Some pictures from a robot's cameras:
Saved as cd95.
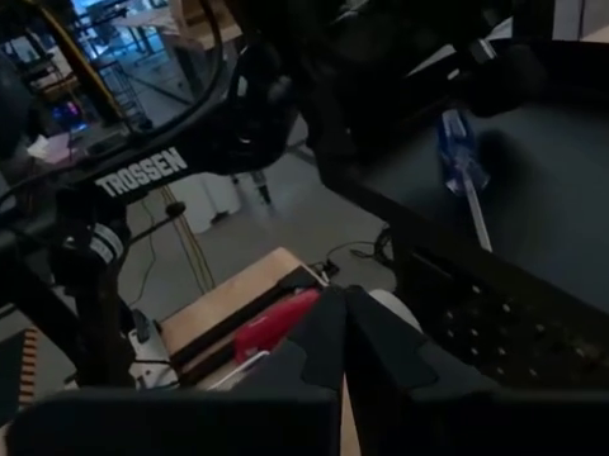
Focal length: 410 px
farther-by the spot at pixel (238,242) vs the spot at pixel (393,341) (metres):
2.23
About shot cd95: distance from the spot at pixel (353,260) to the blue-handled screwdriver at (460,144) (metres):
1.66
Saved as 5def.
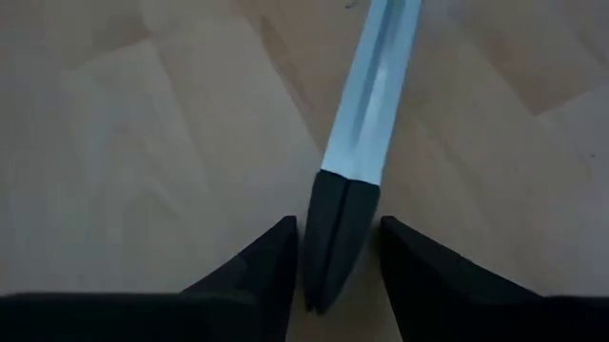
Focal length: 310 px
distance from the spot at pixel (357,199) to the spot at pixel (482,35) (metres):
0.11
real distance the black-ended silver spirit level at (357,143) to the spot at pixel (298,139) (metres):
0.03
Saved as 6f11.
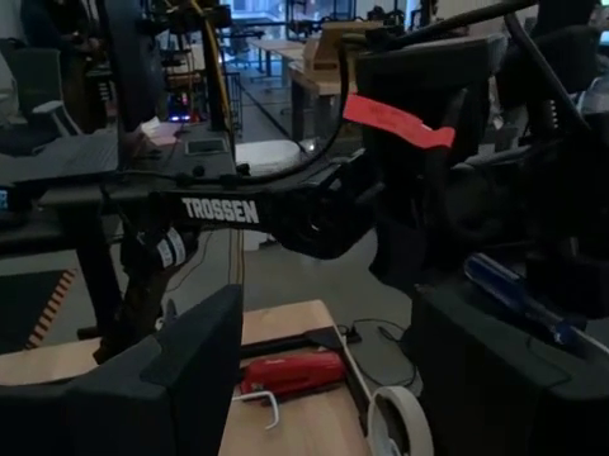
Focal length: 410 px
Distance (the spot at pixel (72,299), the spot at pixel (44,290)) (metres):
0.17
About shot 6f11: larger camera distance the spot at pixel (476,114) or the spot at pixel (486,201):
spot at pixel (486,201)
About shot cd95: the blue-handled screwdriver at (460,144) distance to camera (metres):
0.30
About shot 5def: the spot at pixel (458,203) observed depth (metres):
0.11
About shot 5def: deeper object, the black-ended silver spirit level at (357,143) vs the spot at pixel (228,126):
spot at pixel (228,126)
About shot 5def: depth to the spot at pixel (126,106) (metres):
0.12
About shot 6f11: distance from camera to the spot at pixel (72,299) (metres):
2.14
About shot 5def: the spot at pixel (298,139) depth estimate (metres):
0.12
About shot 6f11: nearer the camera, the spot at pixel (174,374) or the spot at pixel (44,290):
spot at pixel (174,374)
